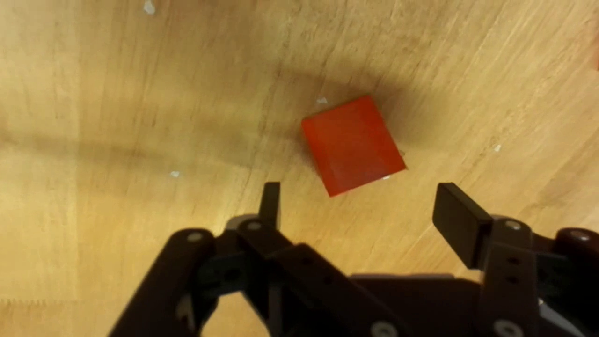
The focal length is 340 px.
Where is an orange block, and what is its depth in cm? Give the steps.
Pixel: (356, 155)
Edges: (337, 106), (367, 182)
Apparent size = √((367 - 337)² + (182 - 106)²) = 82 px
True size ≈ 4.4 cm
Distance from the camera = focal length × true size / apparent size = 340 × 4.4 / 82 = 18.2 cm
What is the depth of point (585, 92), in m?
0.214
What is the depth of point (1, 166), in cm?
16.7
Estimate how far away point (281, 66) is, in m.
0.166
